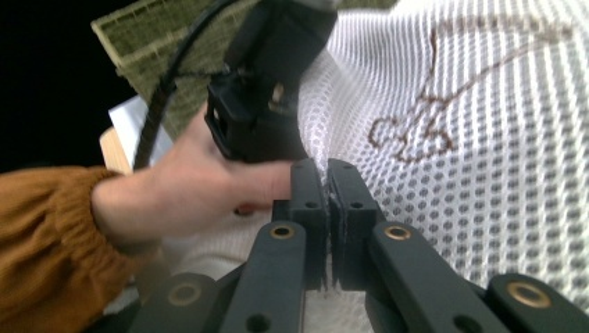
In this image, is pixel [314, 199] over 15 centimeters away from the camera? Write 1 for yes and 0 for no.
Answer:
0
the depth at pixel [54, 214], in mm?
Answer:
181 millimeters
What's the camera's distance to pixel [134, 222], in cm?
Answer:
17.8 centimeters
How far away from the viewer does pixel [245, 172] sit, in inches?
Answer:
5.8 inches
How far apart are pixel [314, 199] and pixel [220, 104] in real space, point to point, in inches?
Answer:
3.0 inches
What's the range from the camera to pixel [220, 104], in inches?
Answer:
5.4 inches
